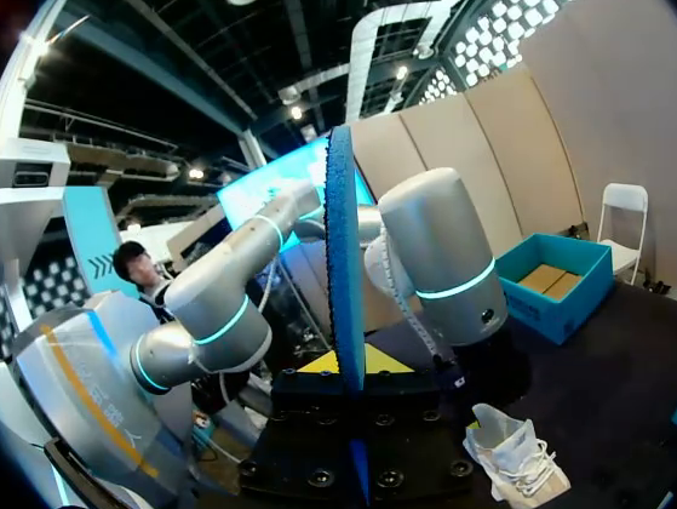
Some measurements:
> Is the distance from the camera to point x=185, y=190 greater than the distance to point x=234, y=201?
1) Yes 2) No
1
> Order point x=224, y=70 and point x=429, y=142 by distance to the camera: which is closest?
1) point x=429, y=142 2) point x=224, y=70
1
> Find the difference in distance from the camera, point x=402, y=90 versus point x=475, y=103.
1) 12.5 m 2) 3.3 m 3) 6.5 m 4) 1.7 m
2
